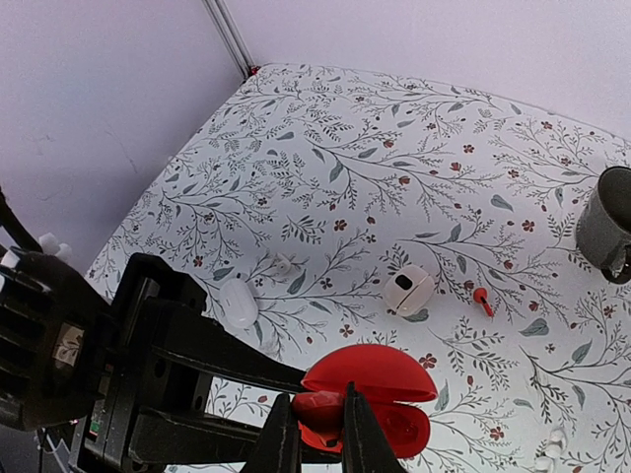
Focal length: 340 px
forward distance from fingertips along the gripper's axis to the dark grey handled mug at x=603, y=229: 6.5 inches
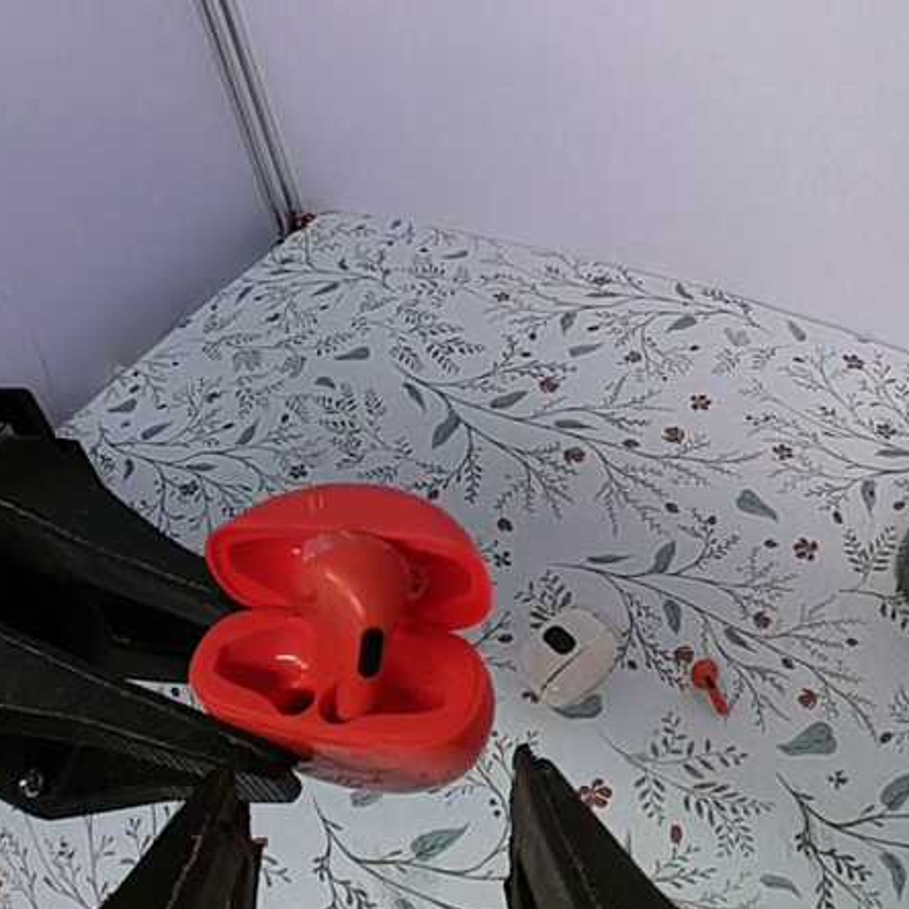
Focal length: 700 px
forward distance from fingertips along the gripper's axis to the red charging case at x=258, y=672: 0.8 inches
